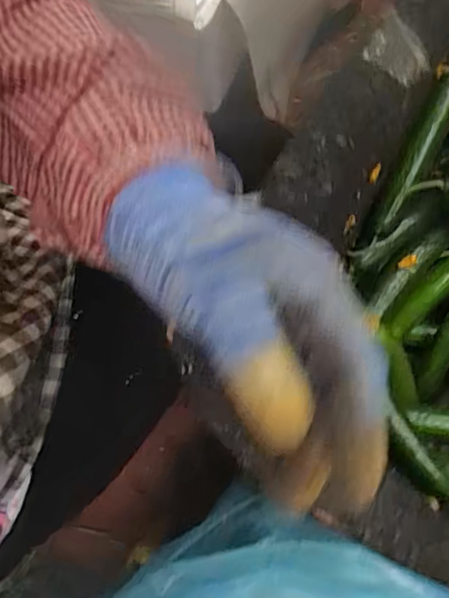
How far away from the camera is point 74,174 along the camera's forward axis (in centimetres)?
23.6

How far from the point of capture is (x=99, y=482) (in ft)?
1.633

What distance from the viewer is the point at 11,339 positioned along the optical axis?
0.958 feet

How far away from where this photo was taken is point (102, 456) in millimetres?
505

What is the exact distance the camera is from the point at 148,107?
9.74 inches

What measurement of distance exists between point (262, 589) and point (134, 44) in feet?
0.826

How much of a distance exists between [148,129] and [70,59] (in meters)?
0.048

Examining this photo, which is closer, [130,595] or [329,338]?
[329,338]

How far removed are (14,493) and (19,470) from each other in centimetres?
1.9

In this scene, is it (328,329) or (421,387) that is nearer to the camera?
(328,329)

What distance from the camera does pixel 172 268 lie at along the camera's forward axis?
20.4 centimetres

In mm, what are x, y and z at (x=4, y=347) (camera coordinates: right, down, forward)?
(-110, 24, 286)

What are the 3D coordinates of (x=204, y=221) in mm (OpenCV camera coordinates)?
(-8, -30, 212)

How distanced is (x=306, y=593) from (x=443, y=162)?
1.690 ft

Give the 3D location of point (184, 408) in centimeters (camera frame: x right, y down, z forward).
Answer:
(-5.5, 15.3, 79.3)

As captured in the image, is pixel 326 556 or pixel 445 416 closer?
pixel 326 556

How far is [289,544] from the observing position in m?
0.269

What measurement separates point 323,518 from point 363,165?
20.9cm

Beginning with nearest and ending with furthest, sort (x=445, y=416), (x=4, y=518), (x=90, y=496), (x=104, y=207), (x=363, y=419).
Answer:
(x=363, y=419)
(x=104, y=207)
(x=4, y=518)
(x=90, y=496)
(x=445, y=416)

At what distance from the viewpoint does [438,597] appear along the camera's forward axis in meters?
0.251

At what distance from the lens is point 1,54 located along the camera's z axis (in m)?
0.258

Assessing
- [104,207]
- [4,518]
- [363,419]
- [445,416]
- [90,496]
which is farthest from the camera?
[445,416]

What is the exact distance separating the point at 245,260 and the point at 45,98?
133 millimetres
